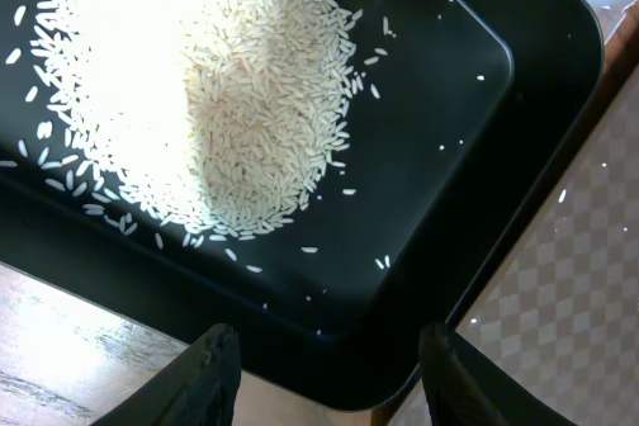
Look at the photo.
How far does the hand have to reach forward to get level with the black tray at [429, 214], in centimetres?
10.6 cm.

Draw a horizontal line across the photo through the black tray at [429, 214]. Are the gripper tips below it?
Yes.

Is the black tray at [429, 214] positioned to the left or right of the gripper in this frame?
Right.

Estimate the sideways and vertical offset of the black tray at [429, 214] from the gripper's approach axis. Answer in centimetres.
5.1 cm to the right, 2.3 cm down.

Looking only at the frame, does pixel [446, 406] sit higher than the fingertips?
No.

